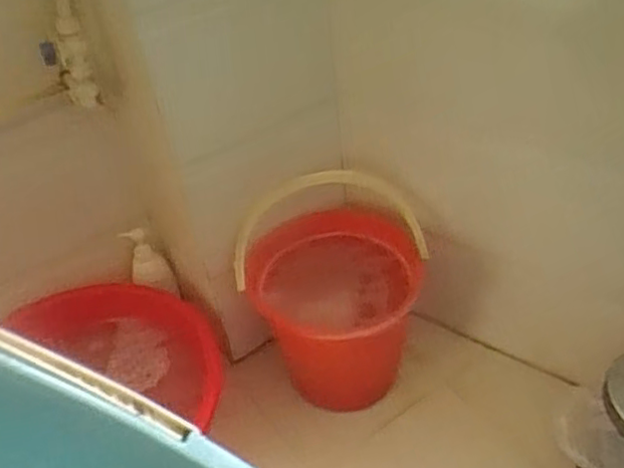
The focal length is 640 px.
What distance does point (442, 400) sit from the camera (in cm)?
114.9

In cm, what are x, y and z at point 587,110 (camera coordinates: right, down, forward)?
(45.2, -20.2, 105.8)

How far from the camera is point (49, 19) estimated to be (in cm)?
92.5

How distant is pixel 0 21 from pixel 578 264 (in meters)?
1.028

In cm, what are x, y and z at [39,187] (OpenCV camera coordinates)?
(-47.2, -8.1, 111.8)

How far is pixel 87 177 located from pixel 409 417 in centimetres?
71.0

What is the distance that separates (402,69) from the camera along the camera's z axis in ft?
3.404

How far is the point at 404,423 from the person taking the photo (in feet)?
3.709

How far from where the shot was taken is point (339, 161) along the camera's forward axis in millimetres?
1101

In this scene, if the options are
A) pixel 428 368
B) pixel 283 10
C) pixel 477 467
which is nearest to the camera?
pixel 283 10

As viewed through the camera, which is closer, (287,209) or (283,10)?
(283,10)

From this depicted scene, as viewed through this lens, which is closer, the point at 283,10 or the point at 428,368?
the point at 283,10

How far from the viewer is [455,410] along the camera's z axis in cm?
113.2

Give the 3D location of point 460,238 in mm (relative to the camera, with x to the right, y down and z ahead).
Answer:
(277, 8, 1199)

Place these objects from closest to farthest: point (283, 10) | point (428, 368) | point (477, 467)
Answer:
point (283, 10) < point (477, 467) < point (428, 368)

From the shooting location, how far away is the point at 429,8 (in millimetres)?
963

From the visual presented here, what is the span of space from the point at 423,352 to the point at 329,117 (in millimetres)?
478

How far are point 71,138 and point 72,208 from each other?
145 millimetres

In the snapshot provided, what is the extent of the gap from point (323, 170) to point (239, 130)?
0.156 meters

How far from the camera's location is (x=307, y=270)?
1.113 m

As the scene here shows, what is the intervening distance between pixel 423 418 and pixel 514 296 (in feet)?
0.925

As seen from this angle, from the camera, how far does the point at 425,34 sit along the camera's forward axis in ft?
3.272
